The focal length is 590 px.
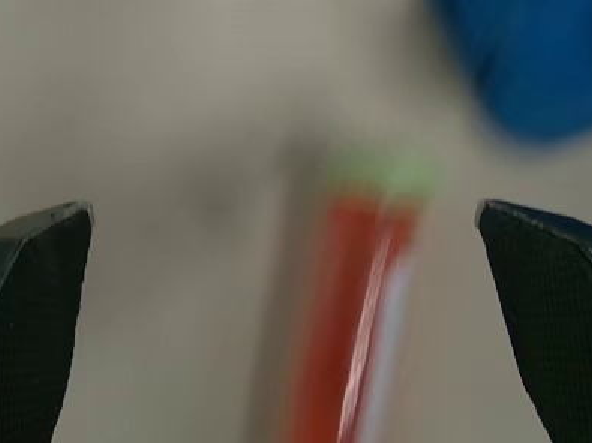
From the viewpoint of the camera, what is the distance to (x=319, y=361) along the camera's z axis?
169mm

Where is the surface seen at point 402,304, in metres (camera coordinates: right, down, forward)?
(0.030, 0.024, 0.178)

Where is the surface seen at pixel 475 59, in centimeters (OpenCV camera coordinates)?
(4.9, -4.5, 16.6)

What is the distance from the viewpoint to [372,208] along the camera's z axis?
0.175 meters

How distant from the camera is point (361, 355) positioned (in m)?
0.166

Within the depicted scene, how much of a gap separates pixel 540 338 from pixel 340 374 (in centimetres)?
8.4

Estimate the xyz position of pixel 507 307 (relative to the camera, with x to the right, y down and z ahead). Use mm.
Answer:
(33, 13, 98)

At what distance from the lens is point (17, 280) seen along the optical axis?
6.7 cm

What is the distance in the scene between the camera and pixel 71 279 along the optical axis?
0.088m

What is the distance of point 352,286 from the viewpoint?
0.555 feet

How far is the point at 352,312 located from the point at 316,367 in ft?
0.060

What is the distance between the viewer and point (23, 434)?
69mm

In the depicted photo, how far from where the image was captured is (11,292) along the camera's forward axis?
0.065 m

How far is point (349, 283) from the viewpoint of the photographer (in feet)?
0.556

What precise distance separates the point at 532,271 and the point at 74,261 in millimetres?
68

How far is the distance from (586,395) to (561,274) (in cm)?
1.5
